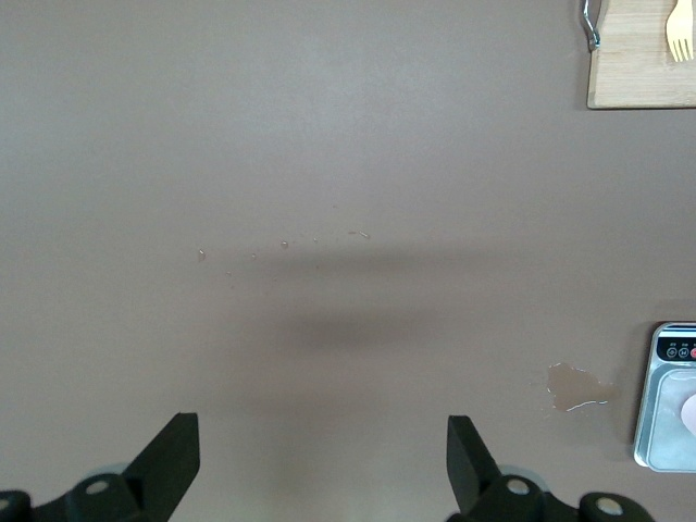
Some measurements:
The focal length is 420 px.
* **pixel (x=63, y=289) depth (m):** 0.53
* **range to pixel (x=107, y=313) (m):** 0.54
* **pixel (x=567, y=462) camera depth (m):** 0.58
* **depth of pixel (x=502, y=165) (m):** 0.49
